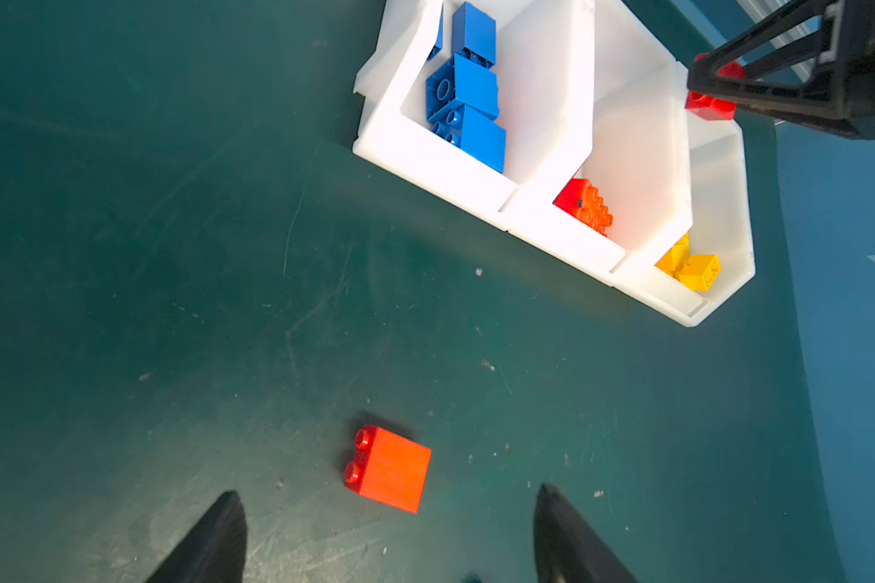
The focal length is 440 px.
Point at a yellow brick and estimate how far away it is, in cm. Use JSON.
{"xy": [702, 268], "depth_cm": 38.2}
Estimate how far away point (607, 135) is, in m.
0.380
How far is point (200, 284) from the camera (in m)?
0.206
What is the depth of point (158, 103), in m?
0.210
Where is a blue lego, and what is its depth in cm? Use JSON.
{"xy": [464, 125], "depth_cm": 27.3}
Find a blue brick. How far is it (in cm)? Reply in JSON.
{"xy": [459, 84], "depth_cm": 27.8}
